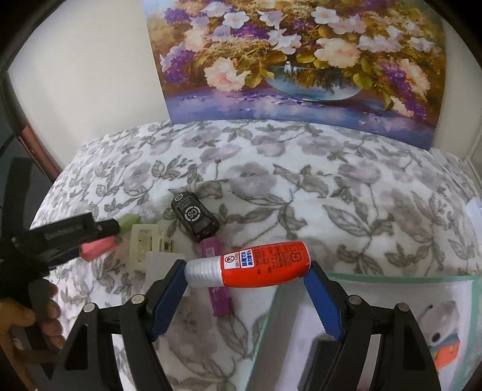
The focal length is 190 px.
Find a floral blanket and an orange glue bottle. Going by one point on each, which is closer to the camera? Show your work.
Floral blanket: pixel (374, 204), depth ~ 19.1 cm
Orange glue bottle: pixel (267, 265), depth ~ 10.1 cm
Compare the depths: 10.1 < 19.1
Answer: orange glue bottle
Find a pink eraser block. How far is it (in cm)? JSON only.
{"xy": [91, 250], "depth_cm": 16.4}
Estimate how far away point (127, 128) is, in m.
0.434
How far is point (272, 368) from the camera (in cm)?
11.6
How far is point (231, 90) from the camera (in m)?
0.291
